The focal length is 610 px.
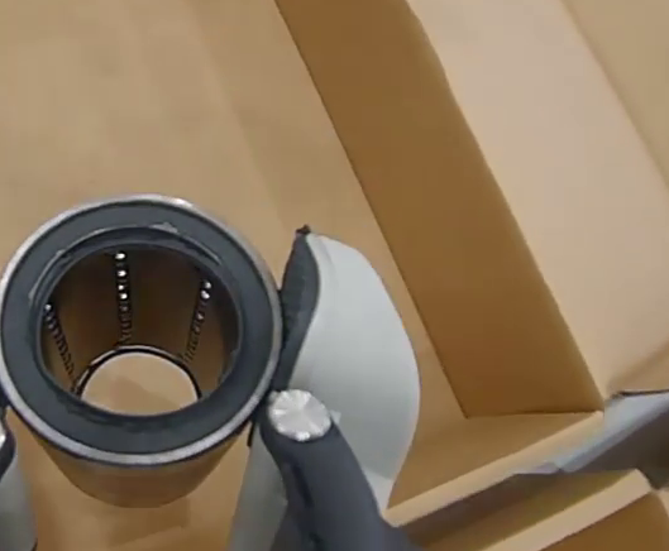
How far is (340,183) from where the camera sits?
0.285m

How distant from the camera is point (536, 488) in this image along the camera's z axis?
24.1 cm

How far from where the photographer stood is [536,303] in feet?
0.761

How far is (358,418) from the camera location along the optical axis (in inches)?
3.96

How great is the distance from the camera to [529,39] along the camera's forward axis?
329mm

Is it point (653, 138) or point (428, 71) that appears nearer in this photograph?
point (428, 71)

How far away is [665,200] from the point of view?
377 millimetres

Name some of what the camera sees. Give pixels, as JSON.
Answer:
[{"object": "black cylindrical linear bearing", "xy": [138, 387]}]

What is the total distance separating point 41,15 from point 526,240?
0.225m

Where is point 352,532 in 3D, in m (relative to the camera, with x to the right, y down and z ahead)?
(0.002, 0.032, 0.077)

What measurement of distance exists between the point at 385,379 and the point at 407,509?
3.81 inches

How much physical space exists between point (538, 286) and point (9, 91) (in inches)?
8.82

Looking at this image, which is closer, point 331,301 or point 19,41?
point 331,301

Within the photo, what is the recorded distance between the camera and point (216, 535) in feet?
0.714

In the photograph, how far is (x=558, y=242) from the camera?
0.805 feet

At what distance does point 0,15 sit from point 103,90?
0.060 meters

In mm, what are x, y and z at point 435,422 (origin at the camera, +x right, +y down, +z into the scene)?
(40, 61, 270)

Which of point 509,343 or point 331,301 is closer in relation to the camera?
point 331,301
